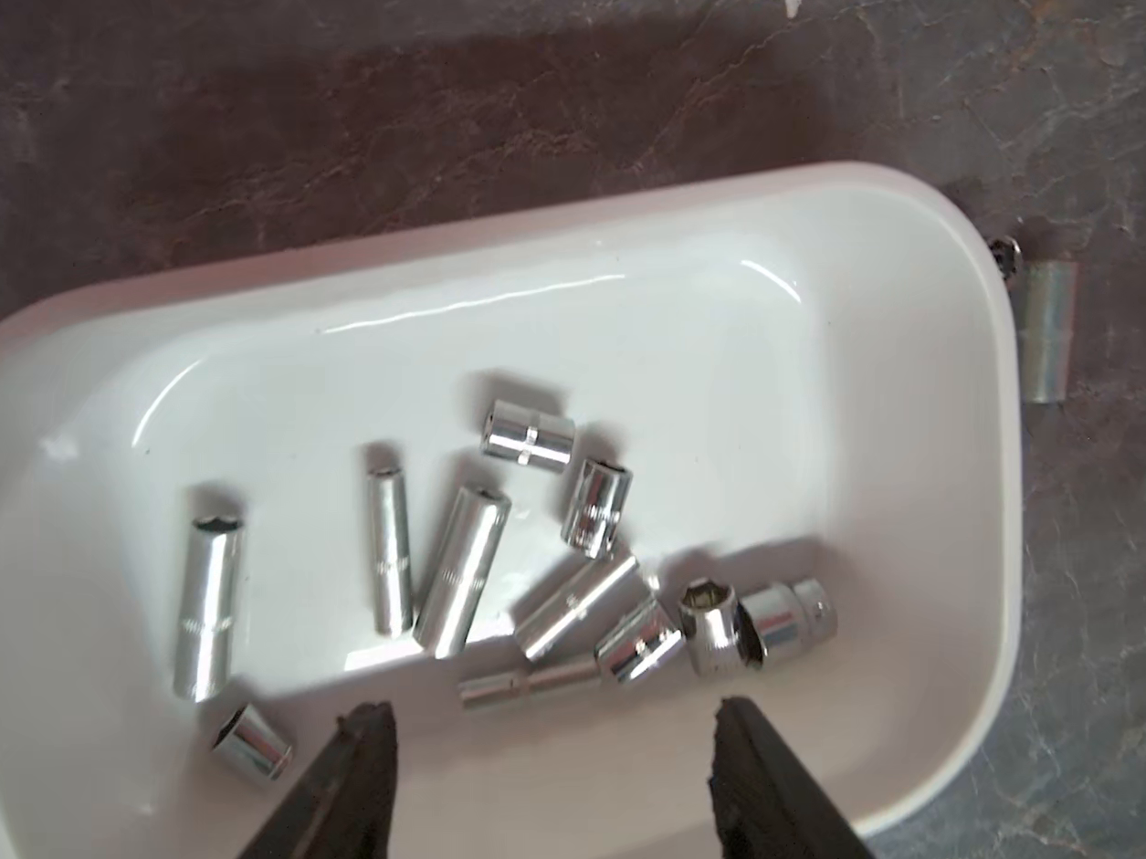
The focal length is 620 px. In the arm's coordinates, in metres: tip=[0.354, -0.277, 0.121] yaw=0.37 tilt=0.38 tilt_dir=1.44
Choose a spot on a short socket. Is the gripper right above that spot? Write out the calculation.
Short socket: at (598, 495)
Spot straight below the gripper: (493, 517)
Offset right in the image ≈ 0.032 m
Offset up in the image ≈ 0.006 m
Image right, in the arm's axes = (cos(yaw), sin(yaw)) = (cos(0.37), sin(0.37)) = (0.932, 0.362)
Image up, in the arm's axes = (-sin(yaw), cos(yaw)) = (-0.362, 0.932)
Move = offset right × image right + offset up × image up = 0.032 × (0.932, 0.362) + 0.006 × (-0.362, 0.932) = (0.028, 0.017) m
Target = tip + move = (0.354, -0.277) + (0.028, 0.017) = (0.382, -0.260) m
Distance to move = √(0.028² + 0.017²) = 0.033 m
Lined up (within 0.02 m)? 0.033 ≥ 0.02, so no
